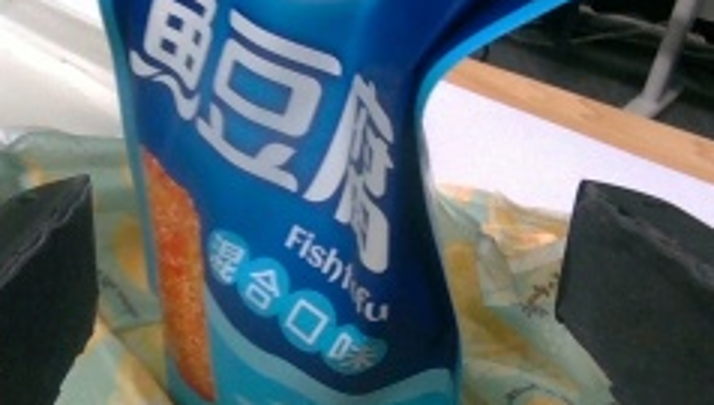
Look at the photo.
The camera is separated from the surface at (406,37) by 0.125 meters.
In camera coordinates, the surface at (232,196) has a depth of 0.171 meters.
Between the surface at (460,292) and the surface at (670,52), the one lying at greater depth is the surface at (670,52).
